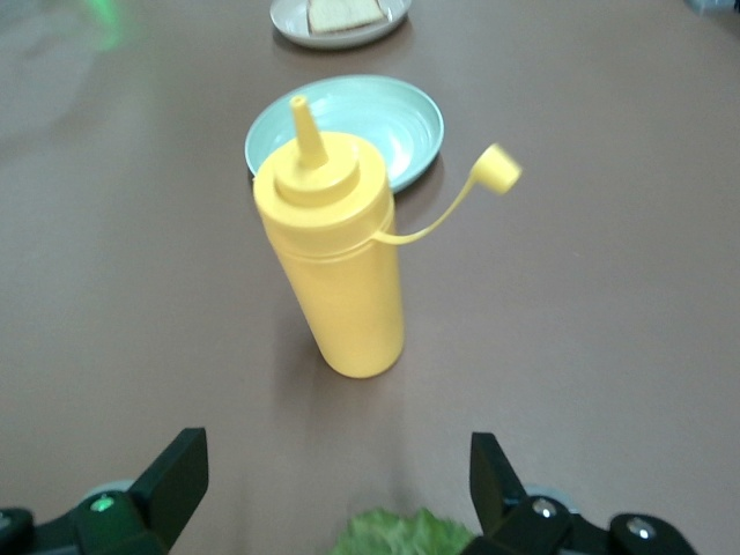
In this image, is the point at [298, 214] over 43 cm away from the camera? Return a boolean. False
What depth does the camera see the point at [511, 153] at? 43.9 cm.
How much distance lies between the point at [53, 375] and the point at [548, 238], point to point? 41.0 cm.
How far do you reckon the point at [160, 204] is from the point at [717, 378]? 48.9 cm.
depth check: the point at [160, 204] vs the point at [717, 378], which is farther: The point at [160, 204].
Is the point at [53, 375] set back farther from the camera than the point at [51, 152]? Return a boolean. False
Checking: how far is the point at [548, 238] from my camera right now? 37.1 cm.
